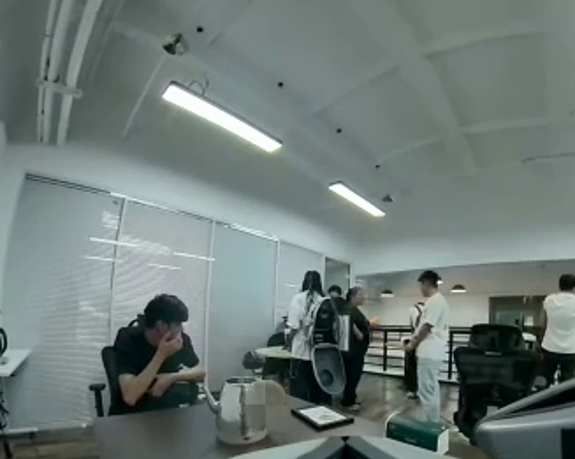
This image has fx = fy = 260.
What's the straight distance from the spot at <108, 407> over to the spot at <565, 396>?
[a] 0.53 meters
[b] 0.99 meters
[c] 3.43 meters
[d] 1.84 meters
c
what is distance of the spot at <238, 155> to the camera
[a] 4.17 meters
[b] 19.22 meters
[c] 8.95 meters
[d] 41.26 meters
a
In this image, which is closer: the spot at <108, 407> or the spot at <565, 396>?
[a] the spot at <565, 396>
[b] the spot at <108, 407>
a
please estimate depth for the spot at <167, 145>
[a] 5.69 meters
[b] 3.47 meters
b
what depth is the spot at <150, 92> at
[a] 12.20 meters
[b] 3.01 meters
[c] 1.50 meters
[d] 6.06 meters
b
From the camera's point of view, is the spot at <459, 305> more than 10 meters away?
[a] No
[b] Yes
a
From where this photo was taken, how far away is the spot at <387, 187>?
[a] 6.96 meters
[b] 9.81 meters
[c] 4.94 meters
c
